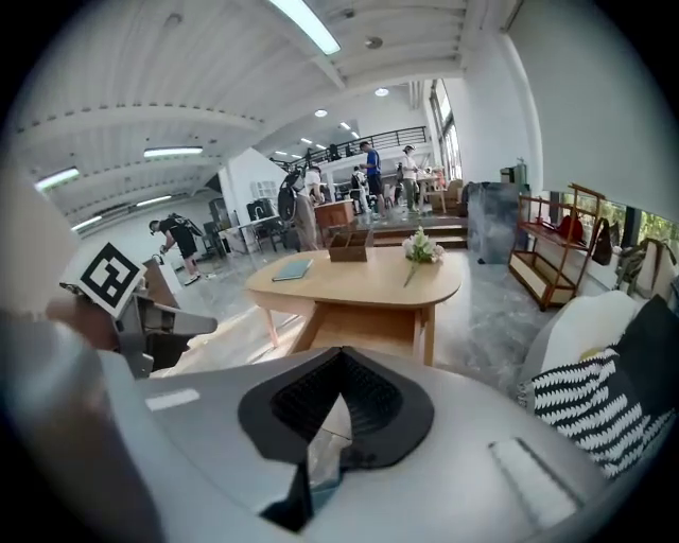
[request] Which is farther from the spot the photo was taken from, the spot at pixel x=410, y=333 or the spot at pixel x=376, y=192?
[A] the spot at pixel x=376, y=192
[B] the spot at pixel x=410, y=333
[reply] [A]
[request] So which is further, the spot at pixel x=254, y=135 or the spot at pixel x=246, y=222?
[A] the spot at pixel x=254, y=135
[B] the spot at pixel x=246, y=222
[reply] [B]
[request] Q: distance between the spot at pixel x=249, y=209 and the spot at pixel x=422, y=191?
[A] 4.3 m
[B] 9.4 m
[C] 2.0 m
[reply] [A]
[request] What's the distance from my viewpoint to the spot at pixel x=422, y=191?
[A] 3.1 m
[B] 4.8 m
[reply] [A]
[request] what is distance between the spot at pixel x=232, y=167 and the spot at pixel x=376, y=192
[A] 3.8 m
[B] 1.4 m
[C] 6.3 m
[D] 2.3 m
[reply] [A]
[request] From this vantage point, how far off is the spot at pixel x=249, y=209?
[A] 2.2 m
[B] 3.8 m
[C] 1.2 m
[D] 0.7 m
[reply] [B]
